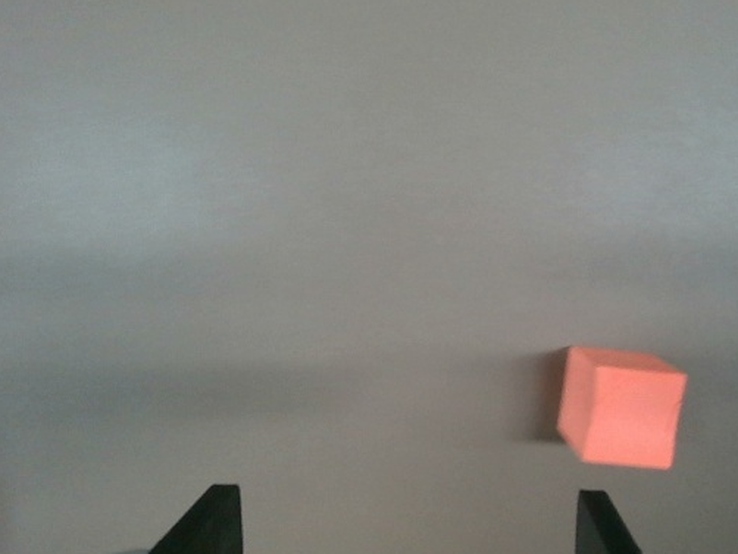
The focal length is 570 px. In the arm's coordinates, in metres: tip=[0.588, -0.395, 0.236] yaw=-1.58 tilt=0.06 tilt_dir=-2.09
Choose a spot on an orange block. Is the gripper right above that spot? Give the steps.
Orange block: at (622, 396)
Spot straight below the gripper: (414, 355)
Offset right in the image ≈ 0.128 m
Offset up in the image ≈ -0.017 m
Image right, in the arm's axes = (cos(yaw), sin(yaw)) = (cos(-1.58), sin(-1.58)) = (-0.009, -1.000)
Image up, in the arm's axes = (-sin(yaw), cos(yaw)) = (1.000, -0.009)
Move = offset right × image right + offset up × image up = 0.128 × (-0.009, -1.000) + (-0.017) × (1.000, -0.009) = (-0.018, -0.128) m
Goal = tip + move = (0.588, -0.395) + (-0.018, -0.128) = (0.570, -0.523) m
Distance to move = √((-0.018)² + (-0.128)²) = 0.129 m
Lined up (within 0.02 m)? 0.129 ≥ 0.02, so no
